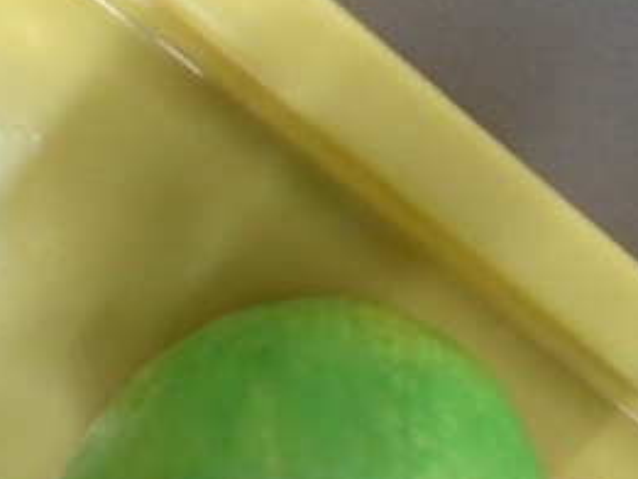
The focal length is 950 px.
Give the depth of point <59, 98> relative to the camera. 143 millimeters
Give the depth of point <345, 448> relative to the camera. 118 millimeters
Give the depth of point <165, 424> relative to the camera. 126 millimeters
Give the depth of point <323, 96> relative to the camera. 118 millimeters
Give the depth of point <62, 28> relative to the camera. 138 millimeters
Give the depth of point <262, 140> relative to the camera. 146 millimeters
